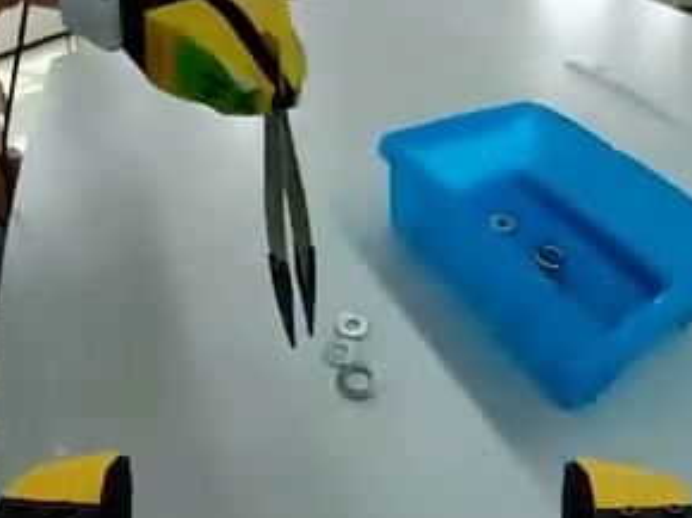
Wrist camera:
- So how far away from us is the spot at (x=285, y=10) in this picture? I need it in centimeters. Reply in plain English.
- The camera sees the spot at (x=285, y=10) at a depth of 15.4cm.
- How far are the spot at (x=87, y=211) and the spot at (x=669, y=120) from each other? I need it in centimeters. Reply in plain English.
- From the spot at (x=87, y=211) to the spot at (x=669, y=120) it is 51.3cm.
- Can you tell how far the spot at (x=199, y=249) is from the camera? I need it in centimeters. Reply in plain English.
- The estimated depth of the spot at (x=199, y=249) from the camera is 28.7cm.
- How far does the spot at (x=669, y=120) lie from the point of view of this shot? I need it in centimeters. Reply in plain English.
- The camera depth at the spot at (x=669, y=120) is 40.4cm.
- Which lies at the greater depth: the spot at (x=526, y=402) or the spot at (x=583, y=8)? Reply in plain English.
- Comparing the spot at (x=526, y=402) with the spot at (x=583, y=8), the object at greater depth is the spot at (x=583, y=8).
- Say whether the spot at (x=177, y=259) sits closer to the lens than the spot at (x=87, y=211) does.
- Yep.
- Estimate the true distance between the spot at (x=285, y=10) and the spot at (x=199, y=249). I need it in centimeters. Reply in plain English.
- The 3D distance between the spot at (x=285, y=10) and the spot at (x=199, y=249) comes to 16.7cm.
